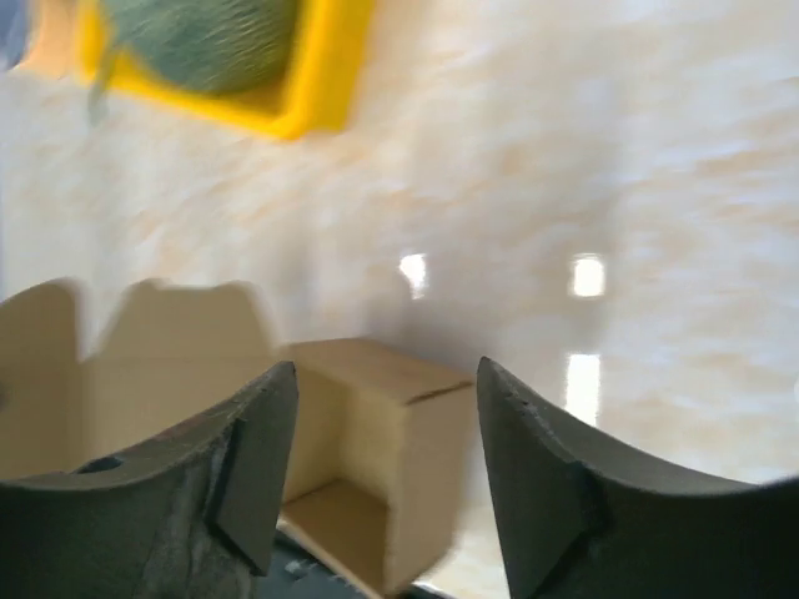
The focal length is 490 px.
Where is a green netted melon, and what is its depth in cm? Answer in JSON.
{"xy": [212, 46], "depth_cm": 27.2}
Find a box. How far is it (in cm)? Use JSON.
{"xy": [387, 418], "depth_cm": 32.8}
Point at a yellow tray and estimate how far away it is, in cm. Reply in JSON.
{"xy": [312, 99], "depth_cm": 27.4}
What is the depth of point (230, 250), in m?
0.399
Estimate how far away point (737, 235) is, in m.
0.223
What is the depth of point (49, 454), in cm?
23.1
